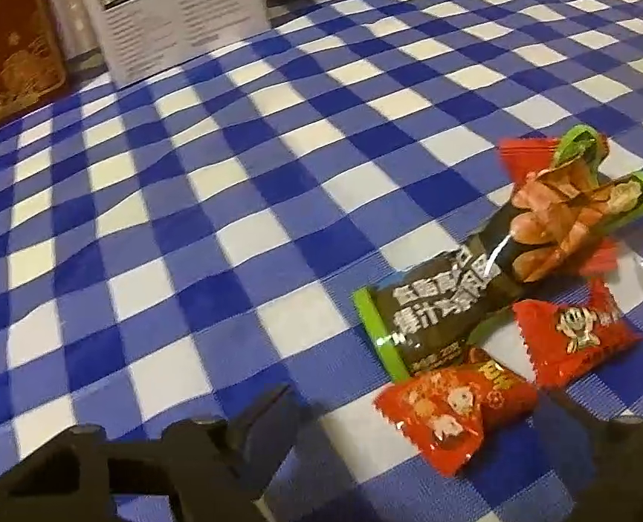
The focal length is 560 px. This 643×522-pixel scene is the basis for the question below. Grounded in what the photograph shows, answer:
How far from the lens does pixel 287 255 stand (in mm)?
231

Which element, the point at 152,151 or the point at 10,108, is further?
the point at 10,108

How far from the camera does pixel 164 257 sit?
0.798 ft

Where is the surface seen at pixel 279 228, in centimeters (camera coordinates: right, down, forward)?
(-1.9, -1.4, 24.5)

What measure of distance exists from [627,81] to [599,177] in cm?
13.8

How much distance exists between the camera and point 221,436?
10.9 cm

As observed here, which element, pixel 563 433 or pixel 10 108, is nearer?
pixel 563 433

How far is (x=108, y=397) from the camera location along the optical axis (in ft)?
0.63

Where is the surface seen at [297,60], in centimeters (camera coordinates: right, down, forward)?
(-1.9, -13.7, 36.6)

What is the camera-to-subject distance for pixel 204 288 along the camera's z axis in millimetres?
224

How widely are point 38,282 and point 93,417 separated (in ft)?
0.30

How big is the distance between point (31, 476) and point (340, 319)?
0.14 meters

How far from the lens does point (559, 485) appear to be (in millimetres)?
140

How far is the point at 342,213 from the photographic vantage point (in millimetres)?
244

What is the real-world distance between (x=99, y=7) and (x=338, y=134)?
0.732ft

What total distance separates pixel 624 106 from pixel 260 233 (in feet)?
0.68

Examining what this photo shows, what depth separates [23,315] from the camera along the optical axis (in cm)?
23.1

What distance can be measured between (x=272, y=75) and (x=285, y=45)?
1.88 inches

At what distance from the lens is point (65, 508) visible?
6.8cm

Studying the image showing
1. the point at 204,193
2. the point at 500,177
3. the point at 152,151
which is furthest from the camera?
the point at 152,151

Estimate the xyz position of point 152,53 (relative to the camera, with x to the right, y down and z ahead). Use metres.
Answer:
(-0.135, -0.157, 0.394)

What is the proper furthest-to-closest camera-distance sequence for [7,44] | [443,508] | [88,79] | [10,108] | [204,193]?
[88,79]
[10,108]
[7,44]
[204,193]
[443,508]

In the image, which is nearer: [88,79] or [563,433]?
[563,433]
